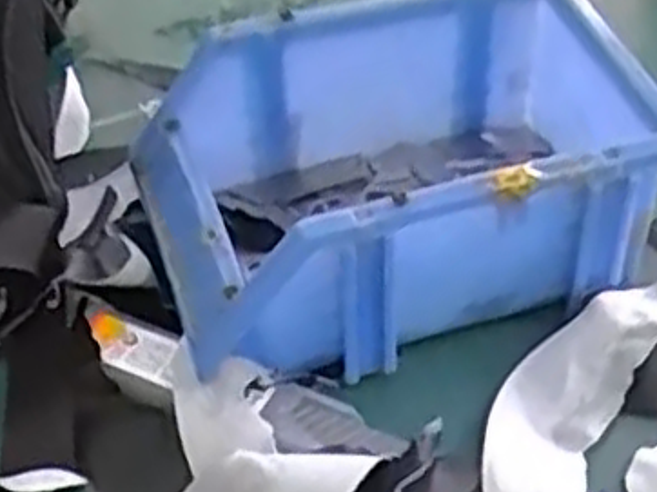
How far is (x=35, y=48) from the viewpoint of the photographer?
431 millimetres

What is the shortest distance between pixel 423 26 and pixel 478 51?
0.100 ft

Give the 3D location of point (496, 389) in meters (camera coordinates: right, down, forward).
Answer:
(0.060, 0.051, 0.405)

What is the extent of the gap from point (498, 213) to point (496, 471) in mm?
86

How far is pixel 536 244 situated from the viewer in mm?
405

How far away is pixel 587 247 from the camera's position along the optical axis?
1.320 ft

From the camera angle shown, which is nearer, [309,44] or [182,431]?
[182,431]

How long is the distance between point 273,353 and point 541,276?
0.348 feet

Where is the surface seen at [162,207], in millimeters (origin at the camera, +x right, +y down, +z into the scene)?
(-62, -14, 437)

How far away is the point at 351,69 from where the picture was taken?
0.46m

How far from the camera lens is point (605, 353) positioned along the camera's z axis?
1.315 feet

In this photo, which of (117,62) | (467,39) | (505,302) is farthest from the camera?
(117,62)

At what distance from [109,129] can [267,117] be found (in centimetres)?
9.5

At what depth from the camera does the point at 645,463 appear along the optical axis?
37.9 cm

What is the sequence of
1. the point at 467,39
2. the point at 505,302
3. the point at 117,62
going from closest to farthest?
the point at 505,302 < the point at 467,39 < the point at 117,62

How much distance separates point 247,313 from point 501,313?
0.11 metres

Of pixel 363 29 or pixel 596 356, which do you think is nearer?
pixel 596 356

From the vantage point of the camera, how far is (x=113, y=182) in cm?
48.8

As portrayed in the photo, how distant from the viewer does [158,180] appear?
446 mm

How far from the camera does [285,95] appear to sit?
1.512ft

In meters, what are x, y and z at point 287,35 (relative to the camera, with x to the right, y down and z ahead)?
(-0.015, -0.079, 0.443)

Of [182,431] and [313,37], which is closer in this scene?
[182,431]

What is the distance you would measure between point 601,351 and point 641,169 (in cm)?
6.6
